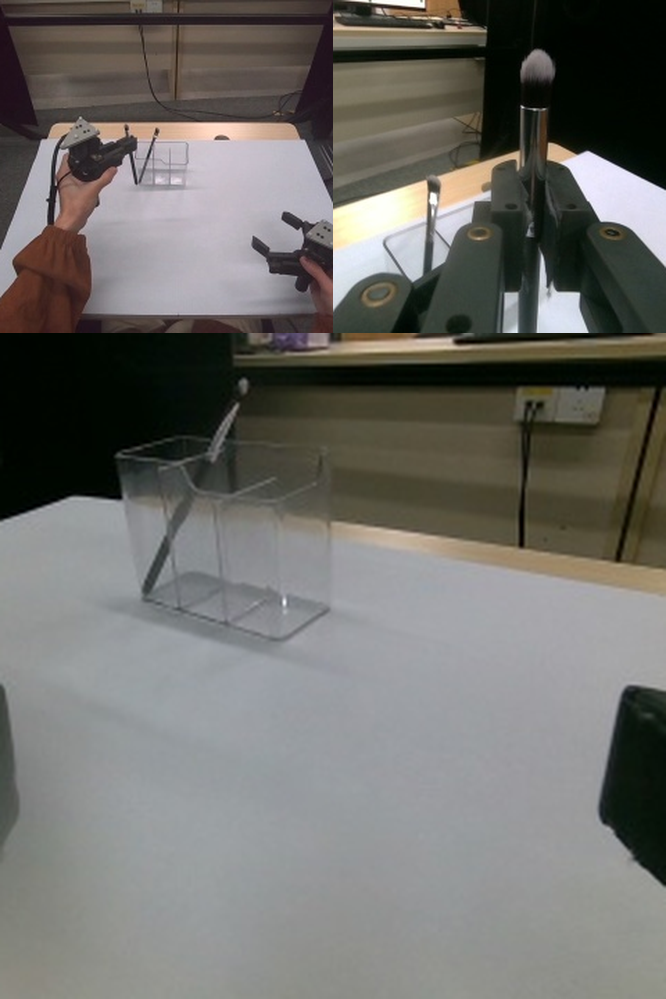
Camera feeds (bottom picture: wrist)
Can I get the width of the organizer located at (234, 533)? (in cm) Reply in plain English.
I'd estimate 12.9 cm.
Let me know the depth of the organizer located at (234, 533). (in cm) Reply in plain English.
Approximately 33.9 cm.
